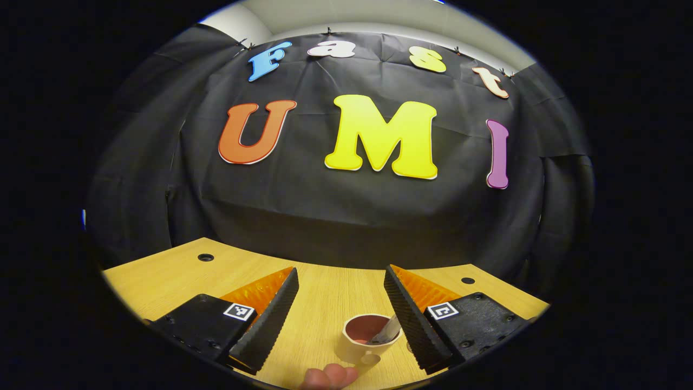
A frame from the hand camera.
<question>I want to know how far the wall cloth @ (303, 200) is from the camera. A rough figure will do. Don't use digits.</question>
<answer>four hundred seventy-seven millimetres</answer>
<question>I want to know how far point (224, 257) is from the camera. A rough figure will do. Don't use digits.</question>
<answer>three hundred seventy-seven millimetres</answer>
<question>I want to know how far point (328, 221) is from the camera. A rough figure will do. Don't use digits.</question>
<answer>four hundred seventy-three millimetres</answer>
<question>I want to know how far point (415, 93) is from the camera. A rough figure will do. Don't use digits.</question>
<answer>four hundred seventy millimetres</answer>
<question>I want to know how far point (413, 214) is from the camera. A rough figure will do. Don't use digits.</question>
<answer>four hundred sixty-eight millimetres</answer>
